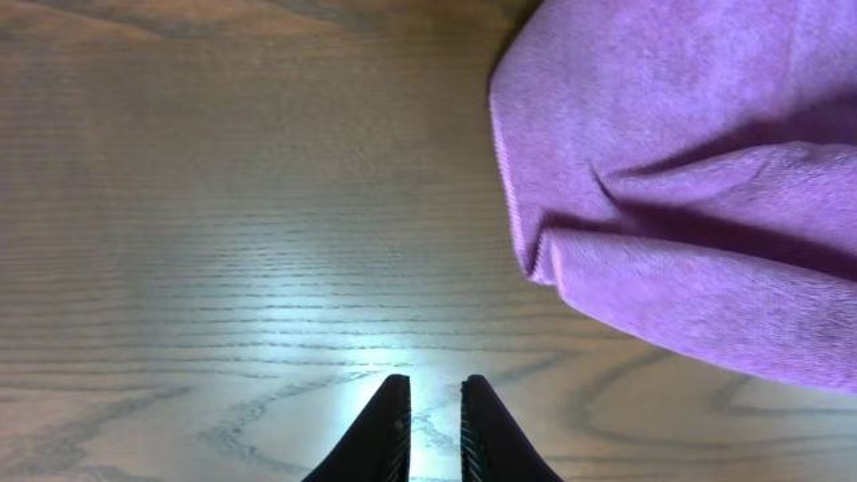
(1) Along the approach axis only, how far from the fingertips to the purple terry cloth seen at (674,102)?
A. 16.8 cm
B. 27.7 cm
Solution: A. 16.8 cm
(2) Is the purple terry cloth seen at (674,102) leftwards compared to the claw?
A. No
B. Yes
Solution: A. No
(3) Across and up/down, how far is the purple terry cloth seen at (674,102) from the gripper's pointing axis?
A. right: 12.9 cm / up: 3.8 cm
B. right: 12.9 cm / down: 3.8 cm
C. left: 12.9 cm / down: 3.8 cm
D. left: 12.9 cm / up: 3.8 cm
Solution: A. right: 12.9 cm / up: 3.8 cm
